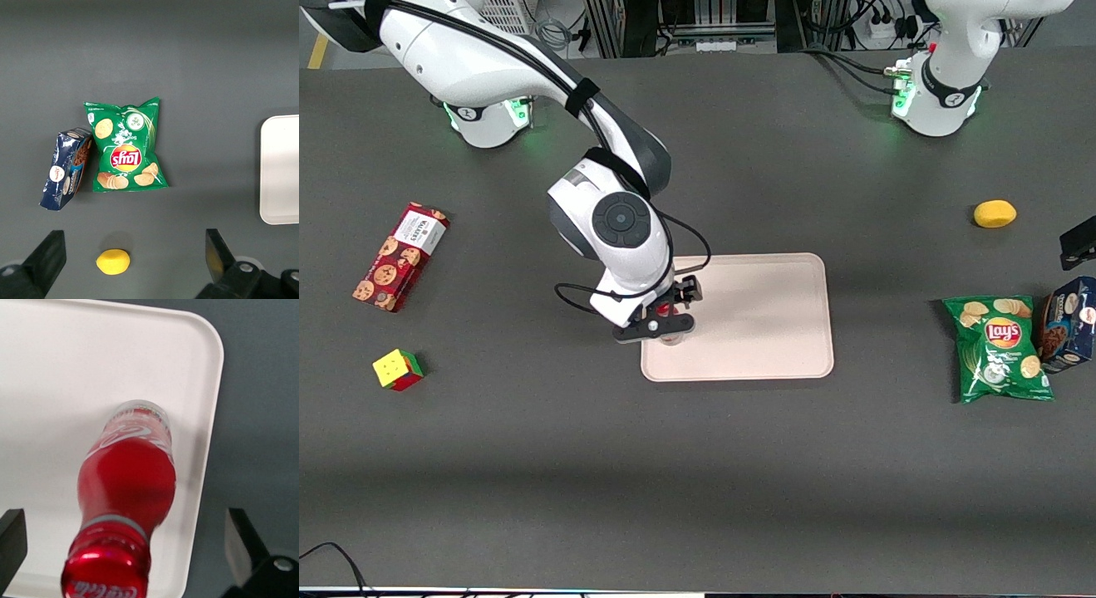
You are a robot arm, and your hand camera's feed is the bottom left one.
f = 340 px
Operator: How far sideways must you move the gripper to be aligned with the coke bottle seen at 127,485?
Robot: right 0.003 m
